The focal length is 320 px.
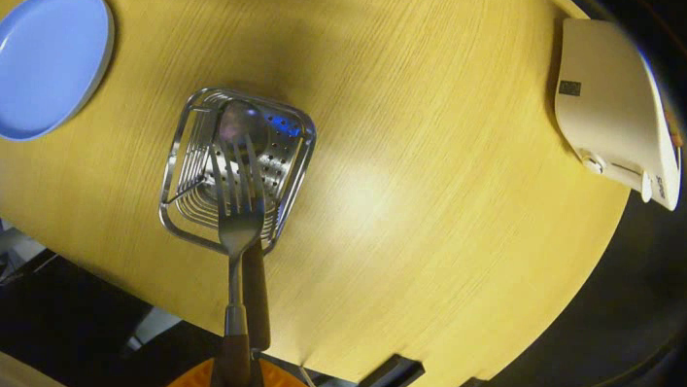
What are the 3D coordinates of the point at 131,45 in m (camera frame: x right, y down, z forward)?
(-0.176, -0.172, 0.220)

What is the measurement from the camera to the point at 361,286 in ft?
1.013

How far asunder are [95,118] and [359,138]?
24.7 cm

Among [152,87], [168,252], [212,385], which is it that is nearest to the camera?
[212,385]

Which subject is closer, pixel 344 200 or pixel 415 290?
pixel 344 200

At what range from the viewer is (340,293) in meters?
0.308

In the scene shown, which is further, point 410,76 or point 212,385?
point 410,76

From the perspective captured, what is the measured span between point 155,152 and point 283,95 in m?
0.128

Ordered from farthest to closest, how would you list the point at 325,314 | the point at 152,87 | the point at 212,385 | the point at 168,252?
1. the point at 325,314
2. the point at 168,252
3. the point at 152,87
4. the point at 212,385

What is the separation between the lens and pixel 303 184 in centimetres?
27.5

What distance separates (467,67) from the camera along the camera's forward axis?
0.874ft

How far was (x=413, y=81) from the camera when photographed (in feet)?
0.867

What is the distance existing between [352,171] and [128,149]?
20.6 cm

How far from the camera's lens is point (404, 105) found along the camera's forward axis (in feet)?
0.881

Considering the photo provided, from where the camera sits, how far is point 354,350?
33.3cm

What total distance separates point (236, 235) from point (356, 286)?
0.630ft

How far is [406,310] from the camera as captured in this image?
32.3 cm

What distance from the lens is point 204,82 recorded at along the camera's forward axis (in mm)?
242

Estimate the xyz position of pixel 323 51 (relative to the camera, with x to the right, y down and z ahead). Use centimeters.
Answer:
(-0.7, -14.0, 24.9)

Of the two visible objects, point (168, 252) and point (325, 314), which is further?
point (325, 314)

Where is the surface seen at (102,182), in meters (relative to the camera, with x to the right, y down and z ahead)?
(-0.230, -0.022, 0.247)

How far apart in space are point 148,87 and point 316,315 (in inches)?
12.18

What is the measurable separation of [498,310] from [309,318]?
0.237 m
